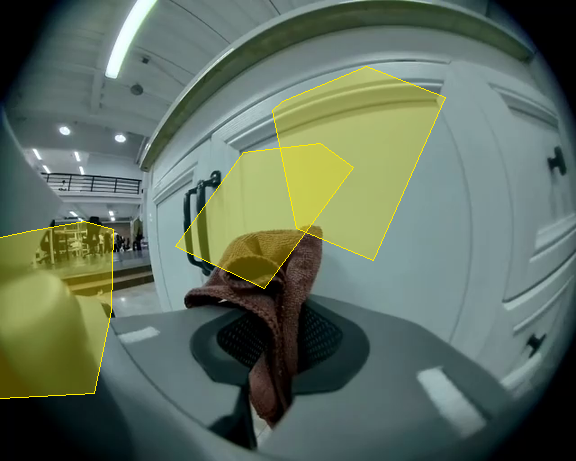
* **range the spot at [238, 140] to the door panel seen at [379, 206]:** 147 millimetres
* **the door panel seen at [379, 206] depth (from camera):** 81 millimetres
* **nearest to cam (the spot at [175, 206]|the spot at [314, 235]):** the spot at [314, 235]
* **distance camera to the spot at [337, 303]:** 79 millimetres
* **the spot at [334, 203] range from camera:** 95 millimetres
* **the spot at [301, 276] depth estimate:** 83 millimetres
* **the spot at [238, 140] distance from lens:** 129 millimetres
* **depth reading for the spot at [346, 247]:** 92 millimetres
